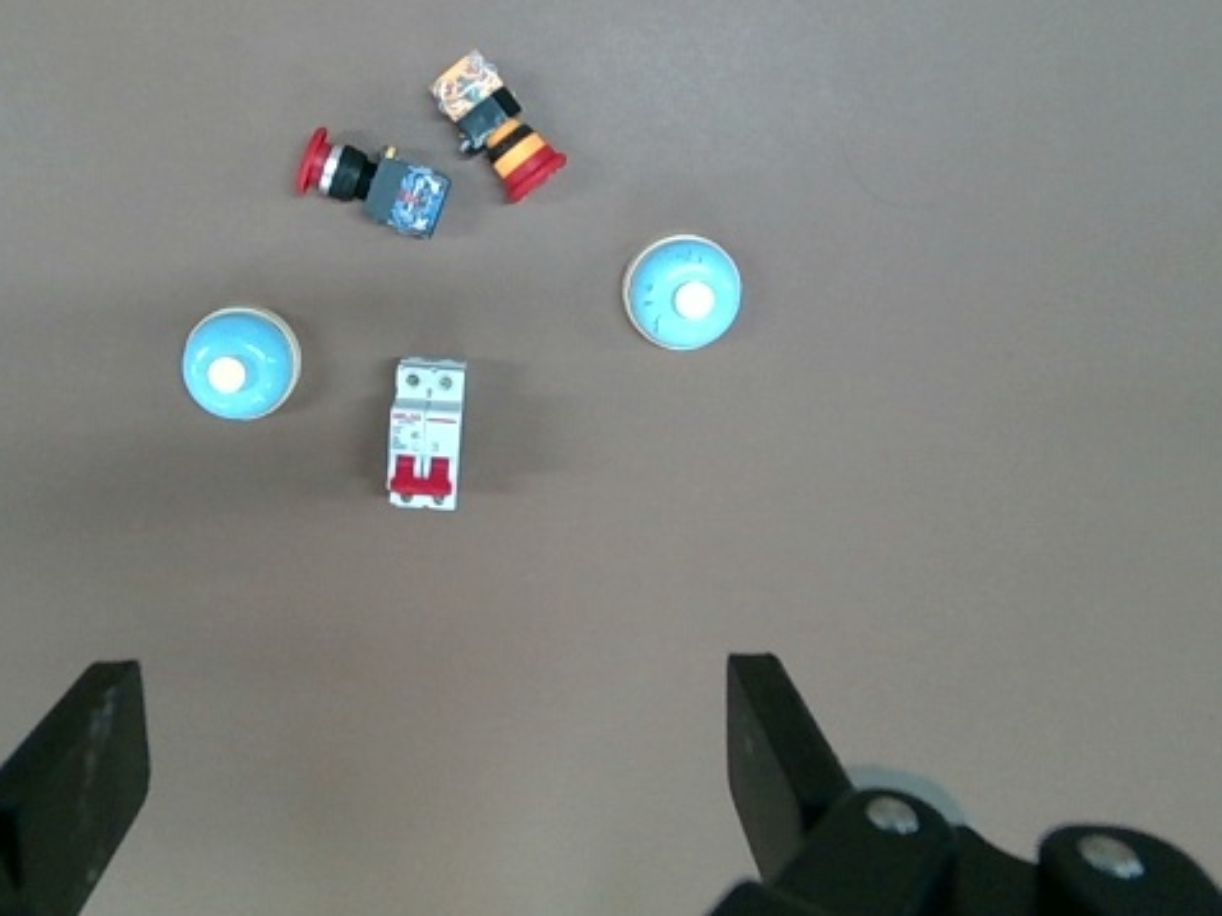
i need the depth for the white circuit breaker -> About 52.1 cm.
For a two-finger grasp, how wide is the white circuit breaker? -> About 3.5 cm.
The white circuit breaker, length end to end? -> About 7.6 cm.
